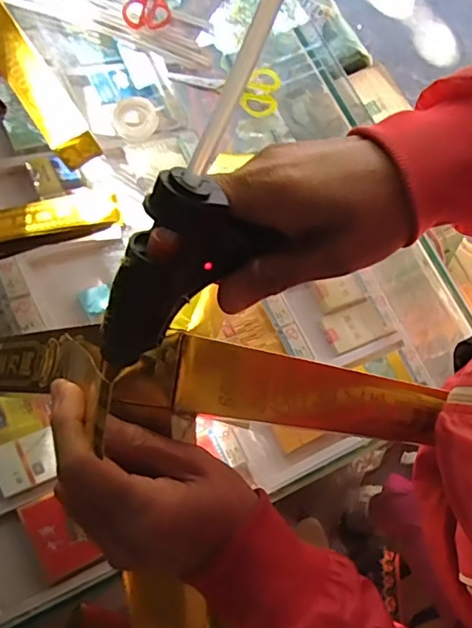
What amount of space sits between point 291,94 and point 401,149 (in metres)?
0.607

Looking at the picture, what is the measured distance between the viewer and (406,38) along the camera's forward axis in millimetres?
1498

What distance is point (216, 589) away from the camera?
0.916 feet

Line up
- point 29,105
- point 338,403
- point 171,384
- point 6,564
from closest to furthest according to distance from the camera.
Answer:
point 171,384 → point 338,403 → point 6,564 → point 29,105

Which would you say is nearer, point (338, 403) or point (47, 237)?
point (338, 403)

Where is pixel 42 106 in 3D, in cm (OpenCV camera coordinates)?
(-19.0, -20.6, 59.4)

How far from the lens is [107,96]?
787 mm

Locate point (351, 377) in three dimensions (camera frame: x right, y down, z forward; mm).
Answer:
(77, 43, 329)

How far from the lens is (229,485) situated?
277 millimetres

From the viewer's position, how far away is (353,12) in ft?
5.041

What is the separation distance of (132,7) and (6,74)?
0.162 meters

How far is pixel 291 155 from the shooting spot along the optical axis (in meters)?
0.239

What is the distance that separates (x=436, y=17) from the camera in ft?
4.829

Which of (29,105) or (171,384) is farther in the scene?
(29,105)

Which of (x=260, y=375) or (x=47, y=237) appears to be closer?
(x=260, y=375)

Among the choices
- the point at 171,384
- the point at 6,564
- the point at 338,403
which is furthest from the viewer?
the point at 6,564

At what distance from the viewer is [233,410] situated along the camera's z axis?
0.297 meters

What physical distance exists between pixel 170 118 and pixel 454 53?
1.097 m

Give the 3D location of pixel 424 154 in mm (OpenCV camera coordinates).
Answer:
(86, -71, 234)

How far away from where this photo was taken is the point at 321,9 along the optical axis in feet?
2.900

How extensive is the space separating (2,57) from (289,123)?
37.5 cm

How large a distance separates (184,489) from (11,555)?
0.374 metres

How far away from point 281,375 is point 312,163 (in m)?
0.130
